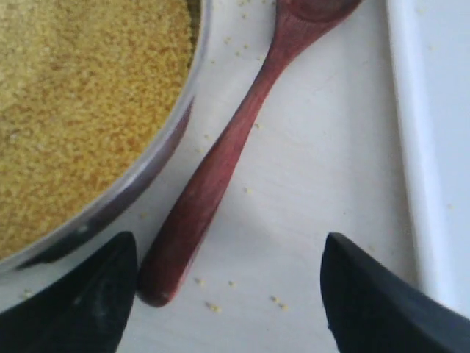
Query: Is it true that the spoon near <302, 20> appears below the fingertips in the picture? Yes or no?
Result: no
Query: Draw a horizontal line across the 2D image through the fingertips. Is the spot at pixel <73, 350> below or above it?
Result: below
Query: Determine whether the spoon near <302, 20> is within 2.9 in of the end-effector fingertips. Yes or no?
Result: no
